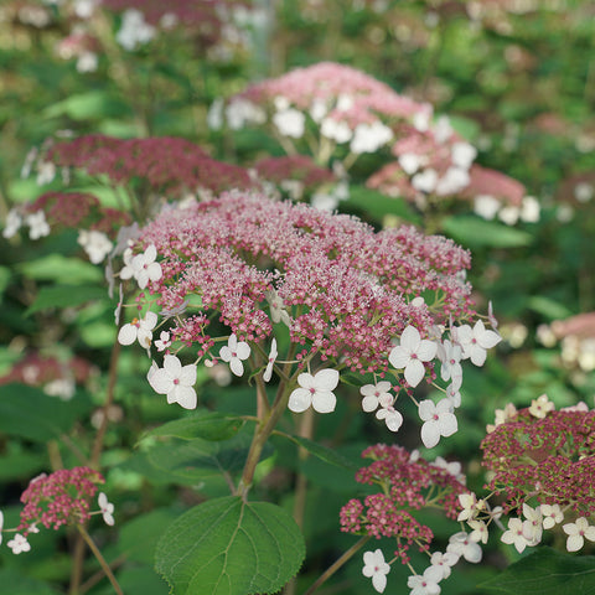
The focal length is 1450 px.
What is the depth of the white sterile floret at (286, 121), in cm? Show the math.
Endpoints: (273, 121), (305, 121)
Real size ≈ 2.3 cm
Size in pixels = 305 - 273 = 32 px
Depth = focal length * real size / size in pixels = 1450 * 2.3 / 32 = 104.2 cm
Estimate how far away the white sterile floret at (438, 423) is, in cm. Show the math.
Endpoints: (429, 399), (429, 448)
Real size ≈ 2.0 cm
Size in pixels = 448 - 399 = 49 px
Depth = focal length * real size / size in pixels = 1450 * 2.0 / 49 = 59.2 cm
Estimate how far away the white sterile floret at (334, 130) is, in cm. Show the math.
Endpoints: (321, 122), (351, 137)
Real size ≈ 2.3 cm
Size in pixels = sqrt((351 - 321)^2 + (137 - 122)^2) = 34 px
Depth = focal length * real size / size in pixels = 1450 * 2.3 / 34 = 98.1 cm
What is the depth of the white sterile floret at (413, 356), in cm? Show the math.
Endpoints: (435, 342), (408, 385)
Real size ≈ 2.1 cm
Size in pixels = sqrt((435 - 408)^2 + (385 - 342)^2) = 51 px
Depth = focal length * real size / size in pixels = 1450 * 2.1 / 51 = 59.7 cm
